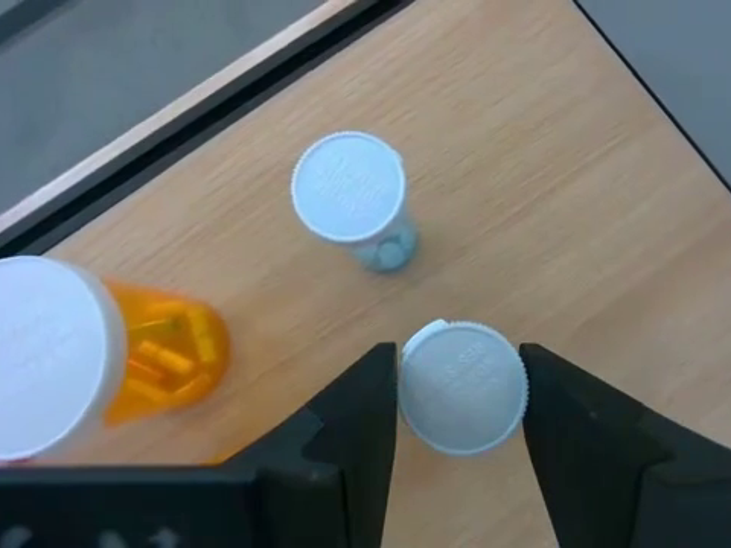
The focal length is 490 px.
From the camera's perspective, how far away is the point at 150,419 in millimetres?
178

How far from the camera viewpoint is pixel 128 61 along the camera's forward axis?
124.5 cm

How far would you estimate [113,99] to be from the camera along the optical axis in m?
1.237

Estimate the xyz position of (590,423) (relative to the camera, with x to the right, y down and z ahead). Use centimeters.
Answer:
(3.2, 2.2, 6.8)

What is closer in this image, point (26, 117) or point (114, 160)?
point (114, 160)

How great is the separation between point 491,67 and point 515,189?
4.6 cm

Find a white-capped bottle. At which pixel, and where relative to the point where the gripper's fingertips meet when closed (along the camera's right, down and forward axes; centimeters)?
(459,388), offset (-0.2, 0.3, -1.2)

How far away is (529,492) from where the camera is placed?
0.153 metres

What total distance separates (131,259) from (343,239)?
0.108 metres

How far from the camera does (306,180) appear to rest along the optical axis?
113mm

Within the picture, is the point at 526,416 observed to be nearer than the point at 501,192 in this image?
Yes

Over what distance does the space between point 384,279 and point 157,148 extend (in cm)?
12.0

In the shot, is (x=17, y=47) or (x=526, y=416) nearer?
(x=526, y=416)

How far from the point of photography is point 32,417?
0.367 ft

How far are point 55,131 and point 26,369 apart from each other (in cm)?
136.9

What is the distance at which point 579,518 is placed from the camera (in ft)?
0.237

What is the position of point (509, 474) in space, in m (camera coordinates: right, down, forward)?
(0.047, 0.065, 0.155)

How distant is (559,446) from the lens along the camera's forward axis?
7.8 centimetres
